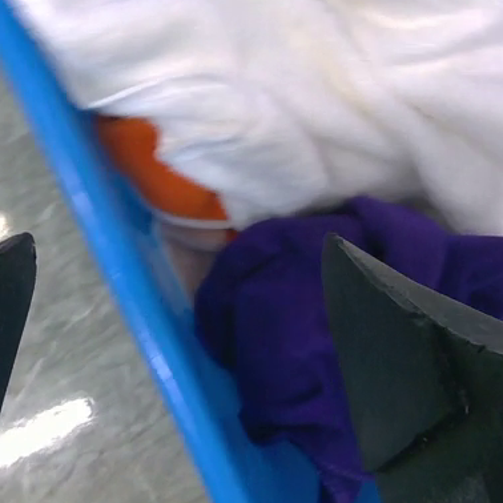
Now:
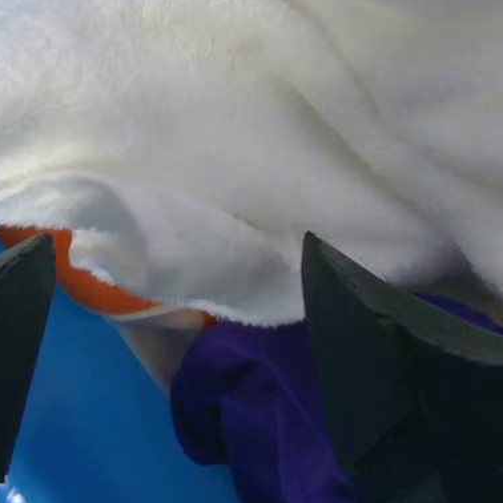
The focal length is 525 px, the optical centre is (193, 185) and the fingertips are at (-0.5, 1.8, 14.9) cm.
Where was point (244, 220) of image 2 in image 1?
[299, 126]
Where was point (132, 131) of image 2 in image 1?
[231, 56]
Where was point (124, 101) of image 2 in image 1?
[230, 38]
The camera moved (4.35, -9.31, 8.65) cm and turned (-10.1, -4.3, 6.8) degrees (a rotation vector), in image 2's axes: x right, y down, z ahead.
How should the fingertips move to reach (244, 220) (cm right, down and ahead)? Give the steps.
Same point in image 1: (299, 126)
Lens distortion: small
Corrected for the turn = (299, 126) rotated by (10.1, 4.3, -6.8) degrees = (332, 12)
Shift in y = 12 - 220 = -208 px
Pixels from centre = 12 - 185 = -173 px
Depth = (focal length * move down - pixels from centre * move ahead) / shift = (525 * (-9.31) - (-173) * 8.65) / (-208) = (-4887.75 - (-1496.45)) / (-208) = -3391.3 / (-208) = 16.3 cm
Right of the camera = (x - centre x) * depth / focal length = (244 - 193) * 16.3 / 525 = 1.6 cm
Down from the camera = (y - centre y) * depth / focal length = (220 - 185) * 16.3 / 525 = 1.1 cm
From the fingertips = (right, down, depth) - fingertips = (1.6, 1.1, 16.3) - (-0.5, 1.8, 14.9) = (2.1, -0.7, 1.4) cm
Between the fingers? maybe
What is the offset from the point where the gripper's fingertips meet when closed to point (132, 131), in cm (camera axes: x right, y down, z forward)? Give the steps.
Same point in image 1: (231, 56)
Lens distortion: small
Corrected for the turn = (231, 56) rotated by (10.1, 4.3, -6.8) degrees = (252, -55)
Shift in y = -55 - 131 = -186 px
Pixels from centre = -55 - 185 = -240 px
Depth = (focal length * move down - pixels from centre * move ahead) / shift = (525 * (-9.31) - (-240) * 8.65) / (-186) = (-4887.75 - (-2076)) / (-186) = -2811.75 / (-186) = 15.1 cm
Right of the camera = (x - centre x) * depth / focal length = (132 - 193) * 15.1 / 525 = -1.8 cm
Down from the camera = (y - centre y) * depth / focal length = (131 - 185) * 15.1 / 525 = -1.6 cm
From the fingertips = (right, down, depth) - fingertips = (-1.8, -1.6, 15.1) - (-0.5, 1.8, 14.9) = (-1.3, -3.4, 0.2) cm
Between the fingers? no
